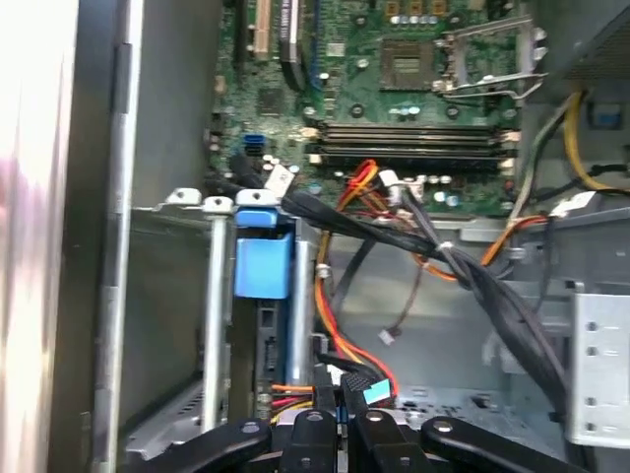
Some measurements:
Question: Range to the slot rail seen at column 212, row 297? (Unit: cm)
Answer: 17.9 cm

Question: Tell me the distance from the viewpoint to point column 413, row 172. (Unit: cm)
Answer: 30.3 cm

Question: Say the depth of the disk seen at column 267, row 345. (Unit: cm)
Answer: 17.8 cm

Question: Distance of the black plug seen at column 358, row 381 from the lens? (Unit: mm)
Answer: 152 mm

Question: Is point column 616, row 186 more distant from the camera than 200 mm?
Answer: yes

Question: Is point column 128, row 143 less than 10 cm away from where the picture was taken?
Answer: no

